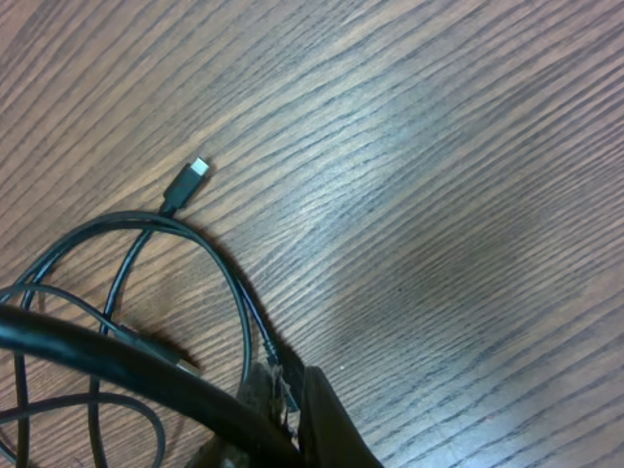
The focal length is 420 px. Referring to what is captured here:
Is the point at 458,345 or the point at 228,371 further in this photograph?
the point at 228,371

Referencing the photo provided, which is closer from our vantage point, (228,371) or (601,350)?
(601,350)

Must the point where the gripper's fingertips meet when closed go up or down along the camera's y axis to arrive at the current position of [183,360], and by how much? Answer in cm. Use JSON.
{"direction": "down", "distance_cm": 3.5}

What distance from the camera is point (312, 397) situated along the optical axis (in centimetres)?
7.6

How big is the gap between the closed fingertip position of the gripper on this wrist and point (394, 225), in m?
0.124

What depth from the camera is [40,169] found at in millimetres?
235

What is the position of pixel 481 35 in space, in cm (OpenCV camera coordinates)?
(7.6, -9.0, 19.1)

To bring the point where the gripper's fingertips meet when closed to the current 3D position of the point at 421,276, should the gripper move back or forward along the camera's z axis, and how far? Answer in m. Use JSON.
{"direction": "forward", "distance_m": 0.110}

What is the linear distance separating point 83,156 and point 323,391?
21.2 centimetres

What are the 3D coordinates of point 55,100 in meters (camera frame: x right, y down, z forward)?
(-0.144, -0.075, 0.230)

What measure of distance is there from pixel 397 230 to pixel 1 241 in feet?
0.752

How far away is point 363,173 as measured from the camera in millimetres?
205

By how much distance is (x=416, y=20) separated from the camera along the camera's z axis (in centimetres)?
19.5

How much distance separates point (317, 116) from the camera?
8.13 inches

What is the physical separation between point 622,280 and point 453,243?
0.242 feet

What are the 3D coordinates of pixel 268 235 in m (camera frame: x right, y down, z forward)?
(-0.022, 0.001, 0.216)

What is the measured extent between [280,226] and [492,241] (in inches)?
3.99

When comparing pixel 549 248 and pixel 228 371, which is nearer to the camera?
pixel 549 248

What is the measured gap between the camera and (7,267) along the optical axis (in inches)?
9.61

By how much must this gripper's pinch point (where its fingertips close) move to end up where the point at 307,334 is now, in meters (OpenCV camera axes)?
(0.001, 0.017, 0.122)

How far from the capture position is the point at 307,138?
0.683 feet

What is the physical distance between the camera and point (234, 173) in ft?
0.708

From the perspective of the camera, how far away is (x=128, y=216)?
0.225 meters

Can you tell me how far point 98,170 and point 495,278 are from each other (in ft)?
0.702

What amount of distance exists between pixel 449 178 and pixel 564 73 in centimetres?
6.6
